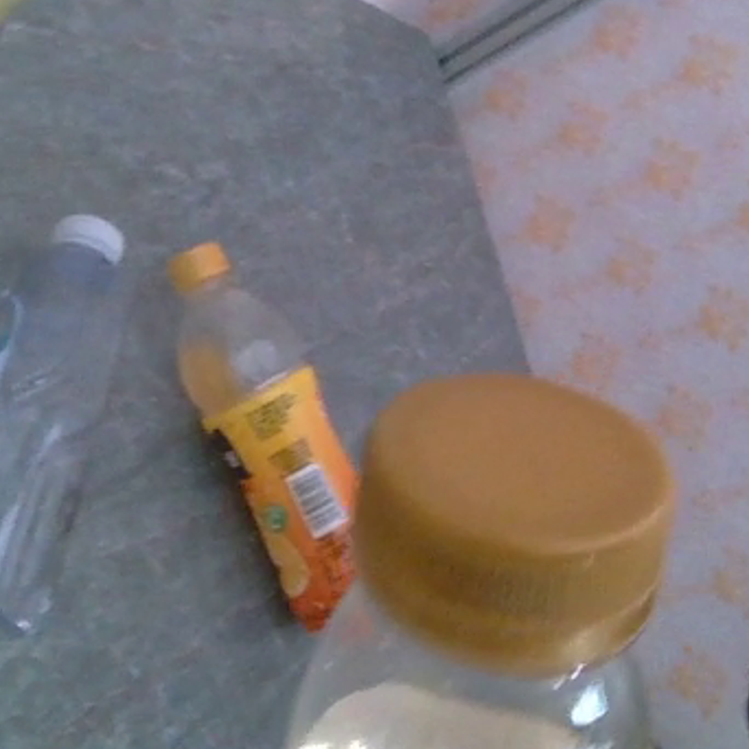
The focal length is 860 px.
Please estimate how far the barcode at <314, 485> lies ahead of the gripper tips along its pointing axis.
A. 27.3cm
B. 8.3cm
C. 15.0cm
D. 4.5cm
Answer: A
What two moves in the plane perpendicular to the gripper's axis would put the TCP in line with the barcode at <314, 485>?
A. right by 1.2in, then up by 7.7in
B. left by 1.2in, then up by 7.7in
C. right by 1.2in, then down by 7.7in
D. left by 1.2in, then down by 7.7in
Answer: D
